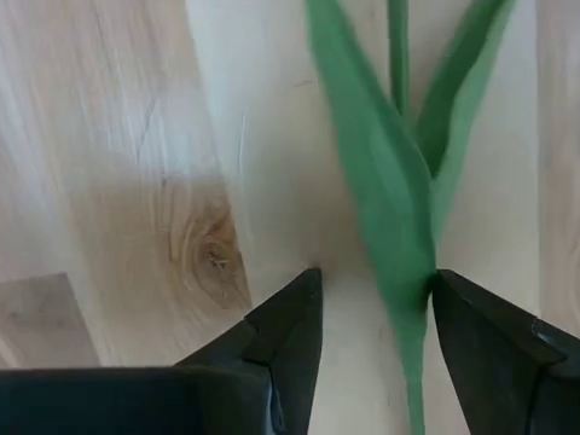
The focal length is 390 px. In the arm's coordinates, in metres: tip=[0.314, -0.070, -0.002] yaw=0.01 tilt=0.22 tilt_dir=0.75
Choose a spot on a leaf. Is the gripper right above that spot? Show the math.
Leaf: pixel (393, 181)
Spot straight below the gripper: (374, 283)
Gap right in the picture ≈ 0.003 m
Gap up in the picture ≈ 0.030 m
Picture right, in the arm's axes = (cos(yaw), sin(yaw)) = (cos(0.01), sin(0.01)) = (1.000, 0.010)
Picture up, in the arm's axes = (-sin(yaw), cos(yaw)) = (-0.010, 1.000)
Move = gap right · picture right + gap up · picture up = 0.003 · (1.000, 0.010) + 0.030 · (-0.010, 1.000) = (0.003, 0.030) m
Goal = tip + move = (0.314, -0.070) + (0.003, 0.030) = (0.317, -0.040) m
Distance to move = √(0.003² + 0.030²) = 0.030 m
Lined up (within 0.02 m)? 0.030 ≥ 0.02, so no
